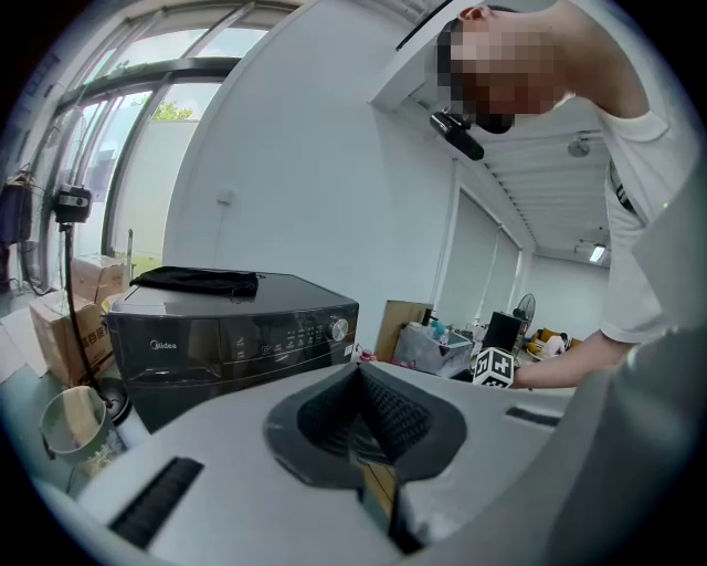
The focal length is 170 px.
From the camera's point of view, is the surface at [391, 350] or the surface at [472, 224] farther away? The surface at [472, 224], it's more distant.
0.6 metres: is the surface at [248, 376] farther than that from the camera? Nope
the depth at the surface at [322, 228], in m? The surface at [322, 228] sits about 1.12 metres away.
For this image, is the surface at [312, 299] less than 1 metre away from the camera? Yep
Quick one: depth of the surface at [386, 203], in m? That's 1.29 metres.
